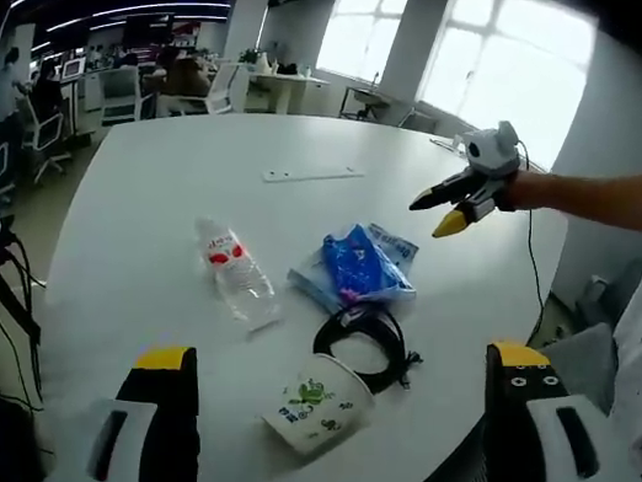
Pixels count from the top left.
What depth does the camera see the spot at column 358, row 94 at?

approximately 2.87 metres

Give me the depth of the spot at column 482, row 162.

approximately 0.31 metres

For this photo, is the spot at column 331, row 89 or the spot at column 407, row 144 closer to the camera?

the spot at column 407, row 144

